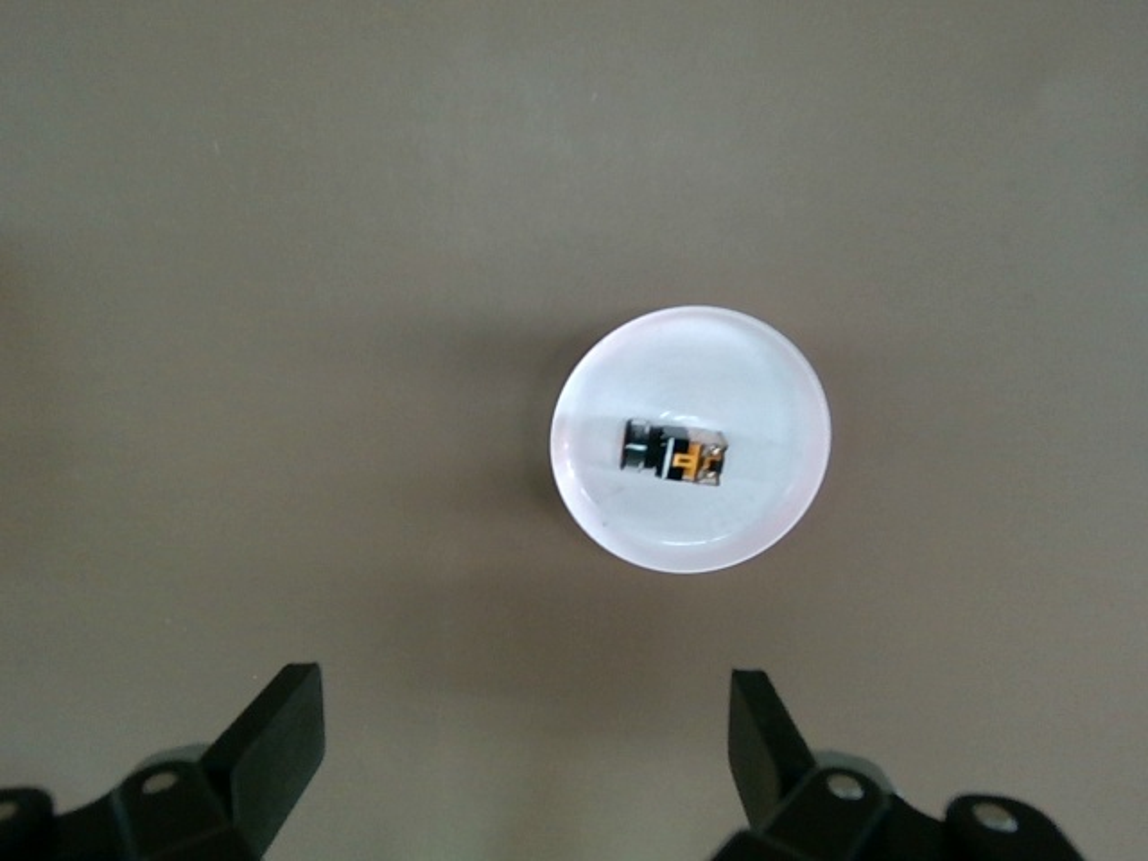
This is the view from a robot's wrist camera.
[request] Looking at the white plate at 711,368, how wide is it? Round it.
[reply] Looks like 19 cm.
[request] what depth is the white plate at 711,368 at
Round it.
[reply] The depth is 46 cm.
